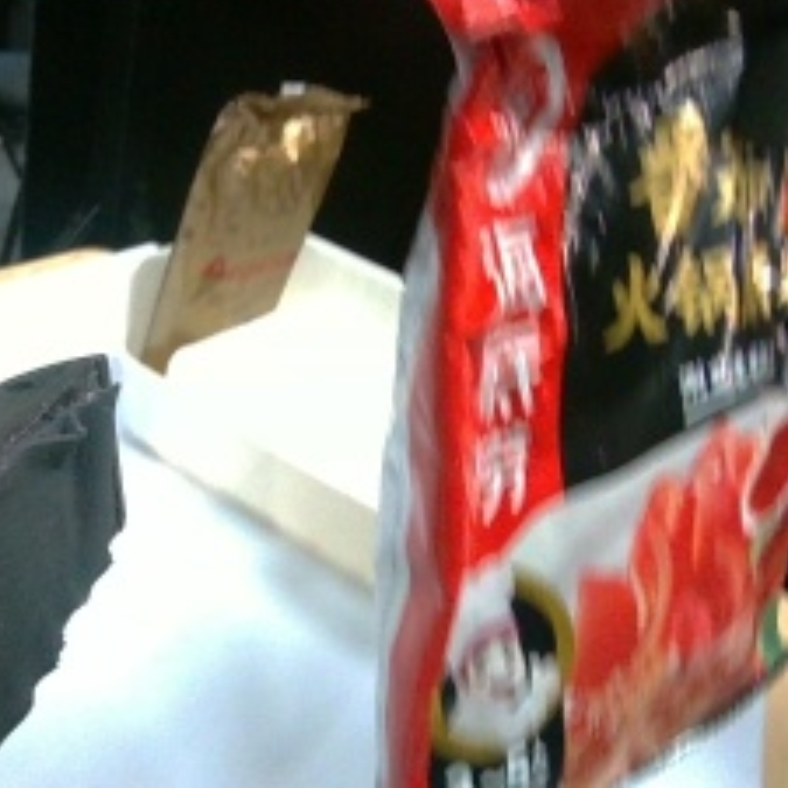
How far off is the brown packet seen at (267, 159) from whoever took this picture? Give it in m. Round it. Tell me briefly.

The z-distance from the camera to the brown packet seen at (267, 159) is 0.34 m.

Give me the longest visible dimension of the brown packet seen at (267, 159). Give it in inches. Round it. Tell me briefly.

The maximum extent of the brown packet seen at (267, 159) is roughly 5 in.

